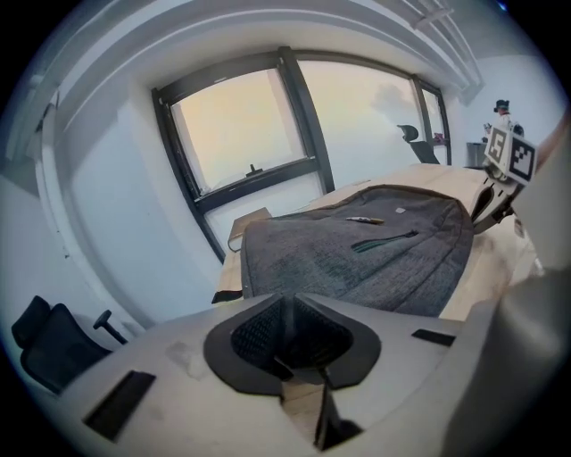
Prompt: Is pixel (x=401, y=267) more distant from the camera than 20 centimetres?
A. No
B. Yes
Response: A. No

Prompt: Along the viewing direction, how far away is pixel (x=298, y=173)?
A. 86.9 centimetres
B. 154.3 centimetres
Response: A. 86.9 centimetres

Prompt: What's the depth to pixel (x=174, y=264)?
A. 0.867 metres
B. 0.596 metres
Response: B. 0.596 metres

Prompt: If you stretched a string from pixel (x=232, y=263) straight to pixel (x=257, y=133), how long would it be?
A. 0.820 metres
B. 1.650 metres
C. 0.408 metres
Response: A. 0.820 metres

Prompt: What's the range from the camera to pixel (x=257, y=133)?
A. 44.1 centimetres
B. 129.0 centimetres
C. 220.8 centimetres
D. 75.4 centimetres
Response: D. 75.4 centimetres

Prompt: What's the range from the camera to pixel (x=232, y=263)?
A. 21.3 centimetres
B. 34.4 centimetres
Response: B. 34.4 centimetres

